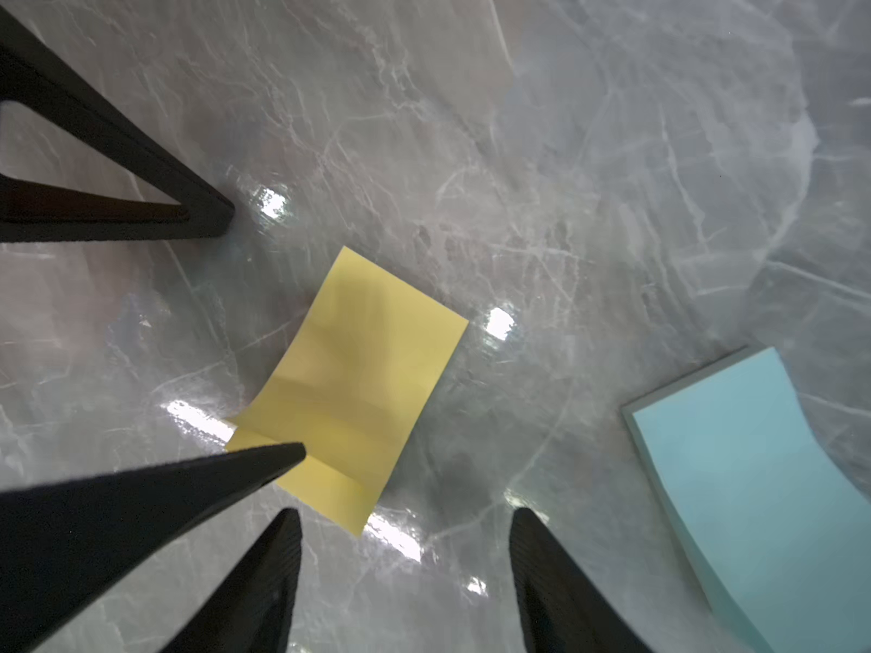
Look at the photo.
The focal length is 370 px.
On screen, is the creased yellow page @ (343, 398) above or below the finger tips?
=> above
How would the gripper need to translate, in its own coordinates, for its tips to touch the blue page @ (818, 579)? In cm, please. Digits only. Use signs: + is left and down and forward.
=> (-12.2, 2.5, 0.3)
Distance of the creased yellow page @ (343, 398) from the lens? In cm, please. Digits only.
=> 12.9
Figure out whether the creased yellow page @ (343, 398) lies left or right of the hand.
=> left
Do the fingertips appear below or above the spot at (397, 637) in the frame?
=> above
